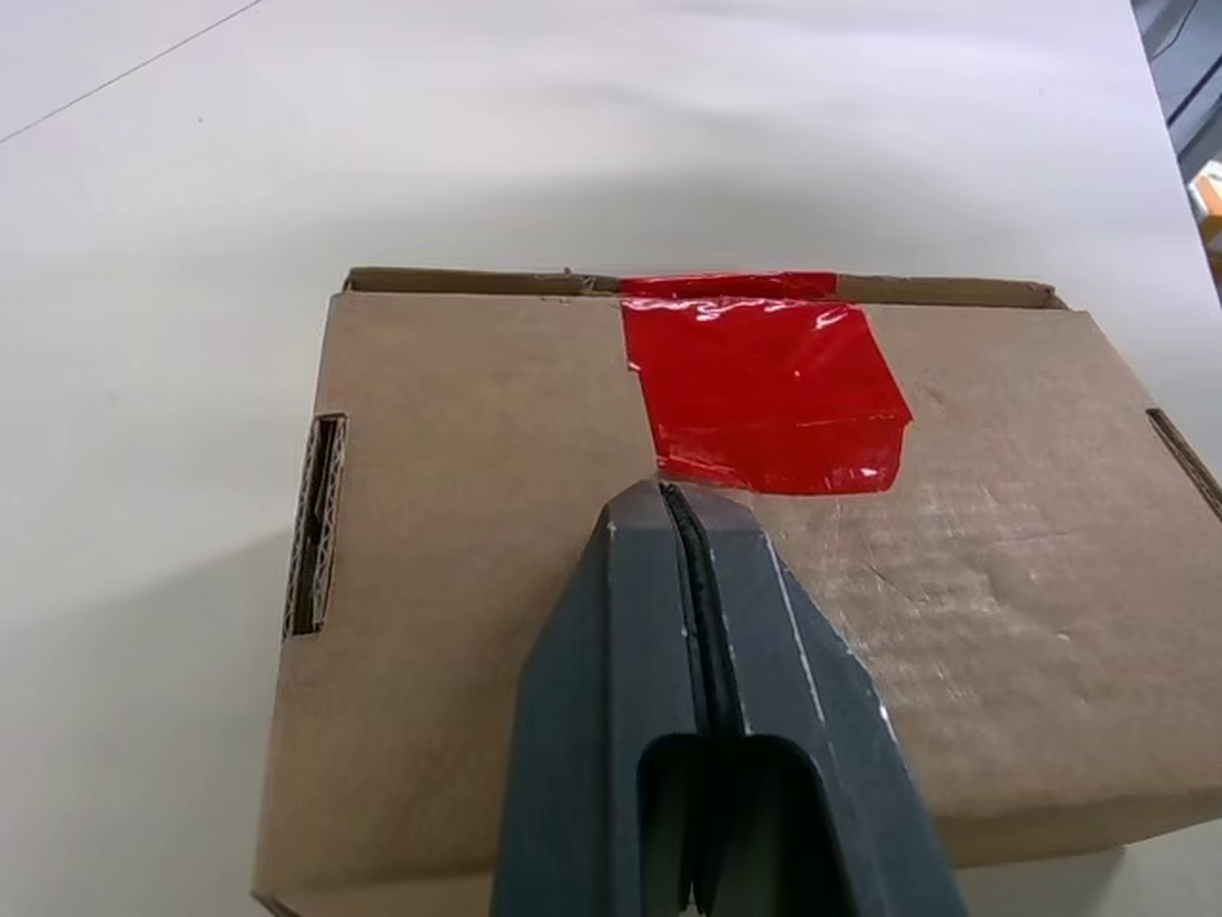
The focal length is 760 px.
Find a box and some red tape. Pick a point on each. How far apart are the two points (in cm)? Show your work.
Box: pixel (1024, 593), depth: about 10.0 cm
Red tape: pixel (770, 392), depth: about 12.0 cm
Gap in the image plane: about 4.2 cm
Depth gap = 12.0 - 10.0 = 2.0 cm
Straight-line distance = sqrt(gap in the image plane^2 + depth gap^2) = sqrt(4.2^2 + 2.0^2) = 4.7 cm
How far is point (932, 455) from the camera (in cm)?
11.5
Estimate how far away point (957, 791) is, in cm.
8.3
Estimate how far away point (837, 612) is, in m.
0.098
